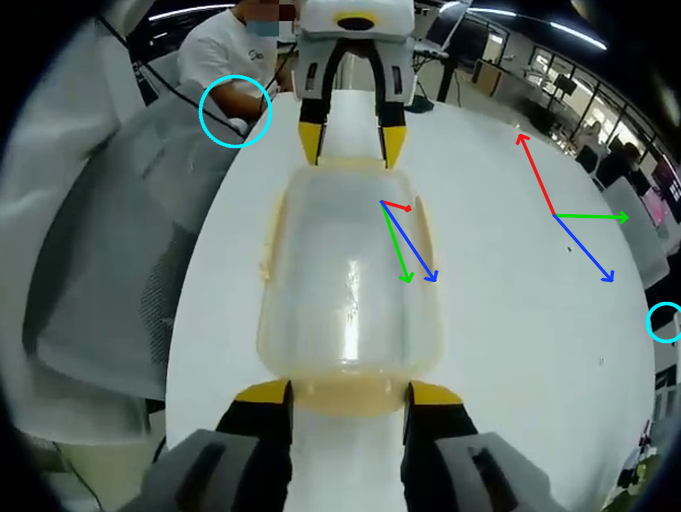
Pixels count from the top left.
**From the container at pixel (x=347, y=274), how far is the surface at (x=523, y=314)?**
22.4 cm

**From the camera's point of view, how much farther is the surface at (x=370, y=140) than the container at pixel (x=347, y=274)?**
18.0 cm

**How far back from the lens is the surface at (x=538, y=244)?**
27.1 cm

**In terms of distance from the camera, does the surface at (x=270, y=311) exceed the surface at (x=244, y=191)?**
no

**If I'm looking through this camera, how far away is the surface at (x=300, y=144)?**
36.0 cm

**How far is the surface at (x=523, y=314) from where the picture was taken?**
21.4 cm

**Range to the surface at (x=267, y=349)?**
18.1 cm

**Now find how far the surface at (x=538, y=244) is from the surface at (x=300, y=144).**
42.4 cm

